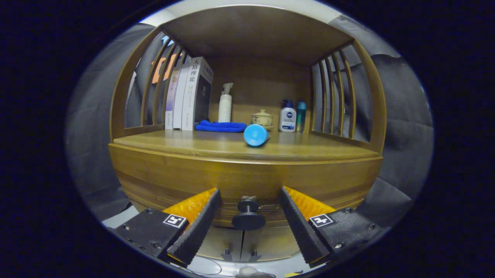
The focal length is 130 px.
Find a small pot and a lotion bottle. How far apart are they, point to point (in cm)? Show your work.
Small pot: at (262, 119), depth: about 40.7 cm
Lotion bottle: at (226, 97), depth: about 42.0 cm
Gap across the image: about 15.9 cm
Depth gap = 42.0 - 40.7 = 1.3 cm
Straight-line distance = sqrt(gap across the image^2 + depth gap^2) = sqrt(15.9^2 + 1.3^2) = 16.0 cm
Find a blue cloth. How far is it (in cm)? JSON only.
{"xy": [215, 126], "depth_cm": 33.9}
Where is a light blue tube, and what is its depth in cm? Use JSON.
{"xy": [256, 135], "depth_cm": 17.1}
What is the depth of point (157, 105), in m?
0.27
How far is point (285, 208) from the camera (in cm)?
11.0
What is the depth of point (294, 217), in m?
0.08
